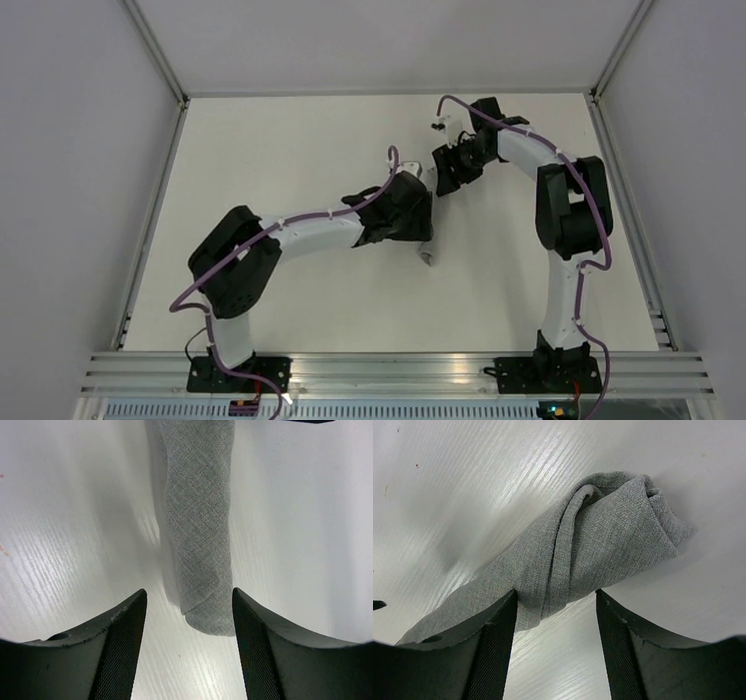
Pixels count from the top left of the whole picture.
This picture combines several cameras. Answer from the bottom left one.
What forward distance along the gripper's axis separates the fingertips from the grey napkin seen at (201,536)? Estimated 3.5 centimeters.
